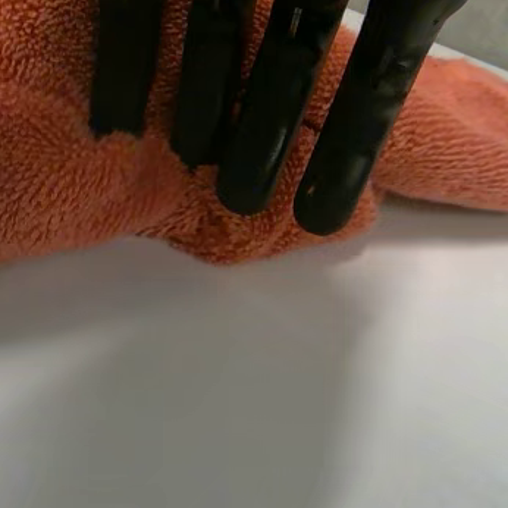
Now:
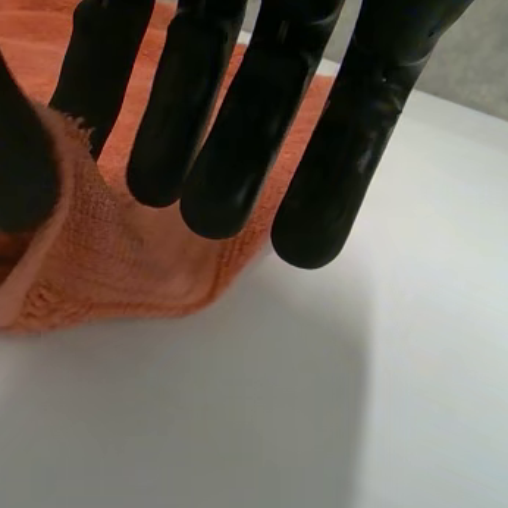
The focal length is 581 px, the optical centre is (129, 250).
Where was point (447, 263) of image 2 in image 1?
out of view
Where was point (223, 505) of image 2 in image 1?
out of view
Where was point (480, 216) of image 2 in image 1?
out of view
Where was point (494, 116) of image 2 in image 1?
out of view
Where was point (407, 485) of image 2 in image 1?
out of view
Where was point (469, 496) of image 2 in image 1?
out of view
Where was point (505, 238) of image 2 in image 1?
out of view
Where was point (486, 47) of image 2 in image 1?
out of view
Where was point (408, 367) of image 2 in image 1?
out of view
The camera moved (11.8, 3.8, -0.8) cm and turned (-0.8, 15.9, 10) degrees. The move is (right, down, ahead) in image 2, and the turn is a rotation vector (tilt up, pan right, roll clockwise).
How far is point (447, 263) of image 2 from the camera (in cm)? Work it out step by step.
Same point in image 1: out of view, so can't triangulate
Depth by eye ≈ 26.3 cm
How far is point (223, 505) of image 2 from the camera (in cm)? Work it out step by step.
Same point in image 1: out of view, so can't triangulate
Depth by eye ≈ 14.0 cm
